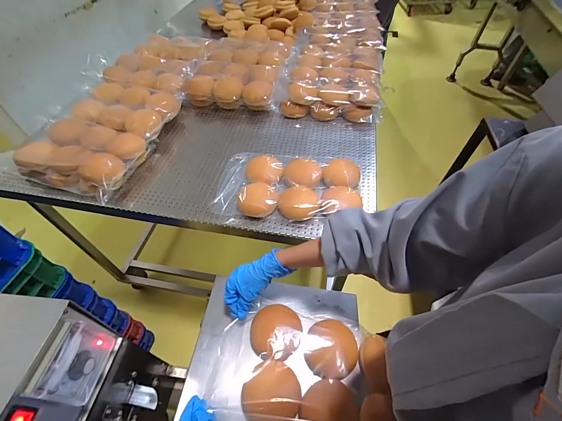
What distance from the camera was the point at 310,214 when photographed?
0.626m

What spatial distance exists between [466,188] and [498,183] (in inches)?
1.24

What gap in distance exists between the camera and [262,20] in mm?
1313

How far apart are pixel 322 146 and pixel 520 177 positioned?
59.8cm

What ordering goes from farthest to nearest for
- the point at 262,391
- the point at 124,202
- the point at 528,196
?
the point at 124,202
the point at 262,391
the point at 528,196

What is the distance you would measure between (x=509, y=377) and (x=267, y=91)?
2.817ft

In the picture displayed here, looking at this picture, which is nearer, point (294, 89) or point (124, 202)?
point (124, 202)

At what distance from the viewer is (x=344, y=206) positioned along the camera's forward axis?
0.628m

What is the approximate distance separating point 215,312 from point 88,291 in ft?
1.794

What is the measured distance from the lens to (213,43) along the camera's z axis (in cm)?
104.9

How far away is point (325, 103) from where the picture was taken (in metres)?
0.853

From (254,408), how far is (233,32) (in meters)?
1.401

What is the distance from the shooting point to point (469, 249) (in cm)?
31.9

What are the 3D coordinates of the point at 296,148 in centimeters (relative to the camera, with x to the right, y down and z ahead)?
(4.7, -18.3, 81.4)

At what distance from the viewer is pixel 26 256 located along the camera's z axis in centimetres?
63.6

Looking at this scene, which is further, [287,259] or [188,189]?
[188,189]

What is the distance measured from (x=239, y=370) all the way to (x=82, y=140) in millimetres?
737

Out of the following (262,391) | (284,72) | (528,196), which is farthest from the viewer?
(284,72)

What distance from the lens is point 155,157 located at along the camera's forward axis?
0.805 metres

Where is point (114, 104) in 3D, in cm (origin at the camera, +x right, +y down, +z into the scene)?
(-51.3, -32.7, 85.1)

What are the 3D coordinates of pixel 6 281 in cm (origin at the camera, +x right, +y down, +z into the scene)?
(-58.8, 15.2, 59.3)

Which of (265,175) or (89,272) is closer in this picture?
(265,175)

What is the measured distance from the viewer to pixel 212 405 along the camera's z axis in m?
0.424
